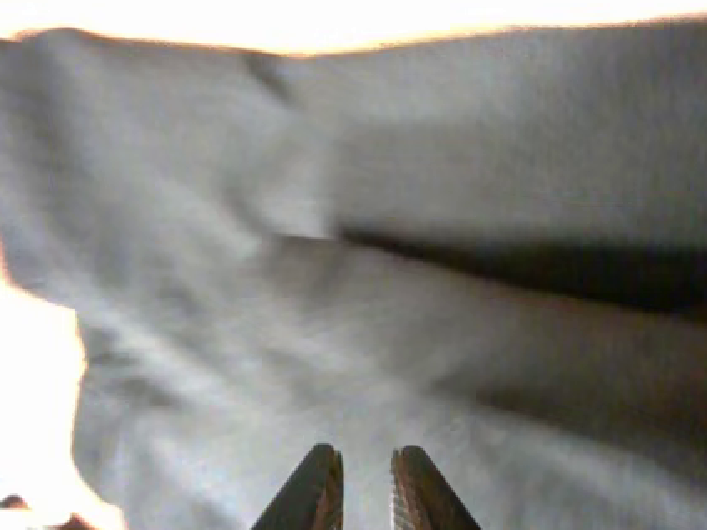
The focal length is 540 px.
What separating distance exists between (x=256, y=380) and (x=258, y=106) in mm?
90

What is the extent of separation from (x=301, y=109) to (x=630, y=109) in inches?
3.20

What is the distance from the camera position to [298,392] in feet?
0.569

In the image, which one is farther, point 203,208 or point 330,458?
point 203,208

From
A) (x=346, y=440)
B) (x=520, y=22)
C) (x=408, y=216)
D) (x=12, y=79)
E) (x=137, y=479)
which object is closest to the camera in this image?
(x=520, y=22)

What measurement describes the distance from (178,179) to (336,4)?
80 mm

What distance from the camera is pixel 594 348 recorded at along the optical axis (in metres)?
0.109

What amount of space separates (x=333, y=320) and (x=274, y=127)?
0.057 metres

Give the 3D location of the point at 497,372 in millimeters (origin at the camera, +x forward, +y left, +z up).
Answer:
(123, -33, -25)

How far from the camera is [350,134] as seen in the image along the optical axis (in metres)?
0.140

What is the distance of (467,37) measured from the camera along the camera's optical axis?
0.385 feet

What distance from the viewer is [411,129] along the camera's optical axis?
129mm

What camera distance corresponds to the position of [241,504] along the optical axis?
0.699 feet

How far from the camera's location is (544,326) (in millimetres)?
116

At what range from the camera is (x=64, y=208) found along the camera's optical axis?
21.8 centimetres

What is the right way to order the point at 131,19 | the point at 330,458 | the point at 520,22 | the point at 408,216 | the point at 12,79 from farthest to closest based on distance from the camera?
the point at 12,79, the point at 131,19, the point at 408,216, the point at 520,22, the point at 330,458

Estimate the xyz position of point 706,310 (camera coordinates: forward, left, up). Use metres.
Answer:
(0.101, -0.067, -0.009)

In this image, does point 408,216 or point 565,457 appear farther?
point 408,216

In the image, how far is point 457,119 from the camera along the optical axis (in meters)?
0.122

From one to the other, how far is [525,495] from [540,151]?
0.255 feet

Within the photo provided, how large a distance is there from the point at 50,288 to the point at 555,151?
21.1 centimetres

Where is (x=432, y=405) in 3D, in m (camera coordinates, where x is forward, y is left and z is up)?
(0.137, -0.020, -0.036)
